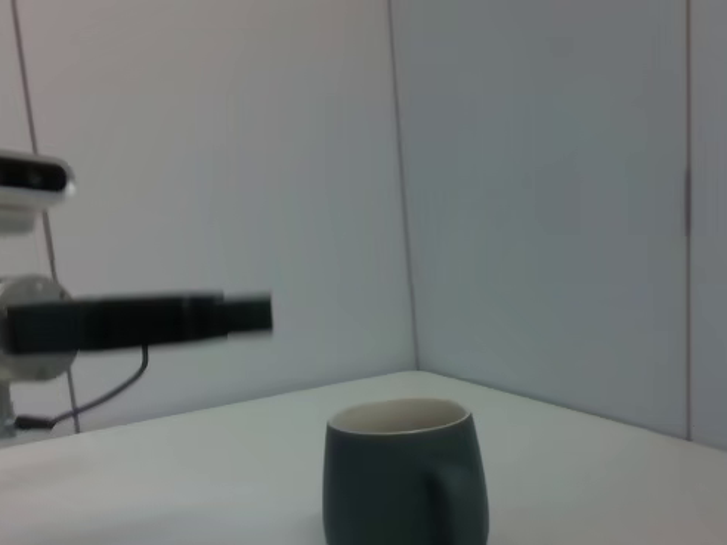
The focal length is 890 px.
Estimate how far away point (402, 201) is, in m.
0.962
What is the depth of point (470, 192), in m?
0.857
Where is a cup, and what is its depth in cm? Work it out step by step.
Position in the image: (404, 476)
Edges: (324, 495), (486, 495)
Span in pixels = 486 - 324 = 162 px
Physical span ~ 8.8 cm
Distance from the camera = focal length * physical span / span in pixels = 890 * 8.8 / 162 = 48.3 cm
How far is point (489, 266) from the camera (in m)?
0.853
